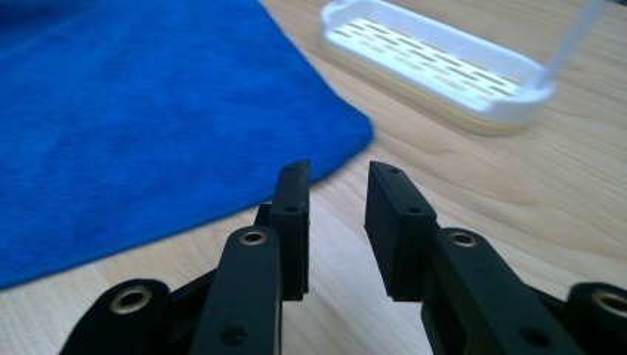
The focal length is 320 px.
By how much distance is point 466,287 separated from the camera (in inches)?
2.25

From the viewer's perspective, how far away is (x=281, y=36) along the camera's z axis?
0.867ft

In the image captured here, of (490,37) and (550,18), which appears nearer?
(490,37)

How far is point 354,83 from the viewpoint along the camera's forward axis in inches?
9.01

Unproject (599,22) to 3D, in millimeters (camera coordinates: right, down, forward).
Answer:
(277, -149, 310)

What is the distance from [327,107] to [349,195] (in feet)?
0.223

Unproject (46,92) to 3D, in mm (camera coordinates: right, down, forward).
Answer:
(-174, -56, 209)

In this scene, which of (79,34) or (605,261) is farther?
(79,34)

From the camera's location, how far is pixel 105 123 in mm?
191

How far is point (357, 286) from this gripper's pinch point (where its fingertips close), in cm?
4.8

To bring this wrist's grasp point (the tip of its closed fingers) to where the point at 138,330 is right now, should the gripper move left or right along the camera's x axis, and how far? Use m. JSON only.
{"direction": "left", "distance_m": 0.037}

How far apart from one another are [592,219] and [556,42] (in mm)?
201

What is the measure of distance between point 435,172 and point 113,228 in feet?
0.545

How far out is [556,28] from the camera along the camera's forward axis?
298 mm

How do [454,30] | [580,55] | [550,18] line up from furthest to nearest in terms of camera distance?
[550,18] > [580,55] > [454,30]

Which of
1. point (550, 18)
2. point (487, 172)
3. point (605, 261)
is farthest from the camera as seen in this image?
point (550, 18)

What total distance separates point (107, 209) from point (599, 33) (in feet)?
1.373

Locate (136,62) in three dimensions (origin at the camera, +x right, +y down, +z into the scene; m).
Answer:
(-0.129, -0.084, 0.233)

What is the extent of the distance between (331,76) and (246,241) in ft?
0.618

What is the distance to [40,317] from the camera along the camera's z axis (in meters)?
0.126

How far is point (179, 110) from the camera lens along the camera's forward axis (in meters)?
0.200

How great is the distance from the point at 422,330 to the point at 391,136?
0.110 meters

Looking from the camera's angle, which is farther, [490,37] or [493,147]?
[490,37]

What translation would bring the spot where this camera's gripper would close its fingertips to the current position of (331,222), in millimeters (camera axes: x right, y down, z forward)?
(0, 15, 44)

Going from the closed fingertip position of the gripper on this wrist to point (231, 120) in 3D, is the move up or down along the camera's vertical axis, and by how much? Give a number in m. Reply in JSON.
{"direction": "up", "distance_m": 0.041}

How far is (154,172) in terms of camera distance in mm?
168

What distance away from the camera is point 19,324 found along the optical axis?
0.124 m
